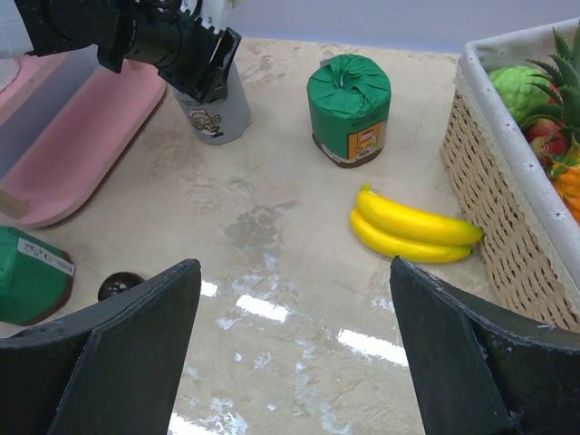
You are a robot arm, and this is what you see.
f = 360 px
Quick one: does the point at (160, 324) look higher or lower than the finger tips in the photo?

lower

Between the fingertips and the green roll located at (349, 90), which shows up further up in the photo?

the green roll located at (349, 90)

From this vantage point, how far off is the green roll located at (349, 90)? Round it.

about 47 centimetres

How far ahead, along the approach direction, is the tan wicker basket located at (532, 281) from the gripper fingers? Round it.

about 9 centimetres

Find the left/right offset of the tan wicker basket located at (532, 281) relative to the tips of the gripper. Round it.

right: 22 centimetres

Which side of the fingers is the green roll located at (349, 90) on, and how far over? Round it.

right: 7 centimetres

